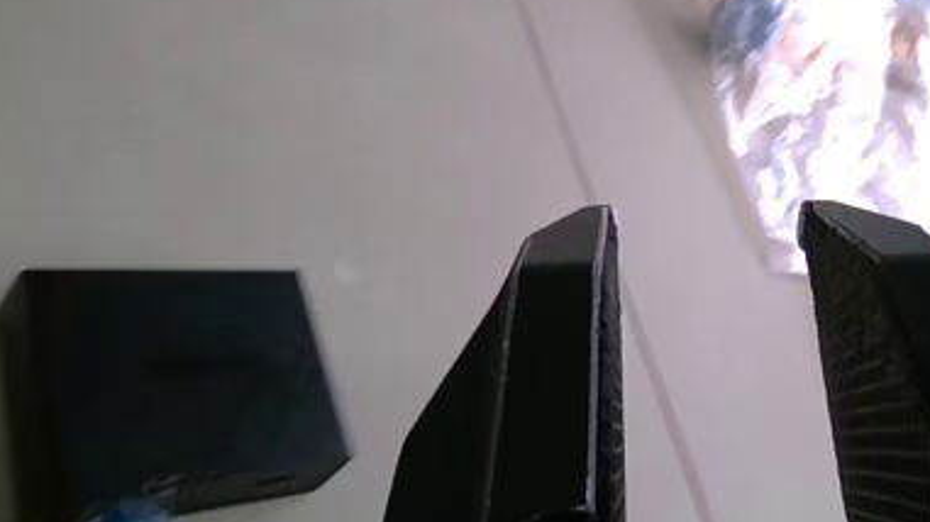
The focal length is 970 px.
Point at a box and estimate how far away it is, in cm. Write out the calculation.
Pixel: (164, 389)
Opposite edges: (142, 268), (187, 513)
Size in the image = √((187 − 142)² + (513 − 268)²) = 249 px
Actual size ≈ 4.5 cm
Depth = focal length × actual size ÷ size in the image = 970 × 4.5 ÷ 249 = 17.5 cm
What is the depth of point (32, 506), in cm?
15.3
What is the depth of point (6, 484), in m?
0.156
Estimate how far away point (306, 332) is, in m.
0.195
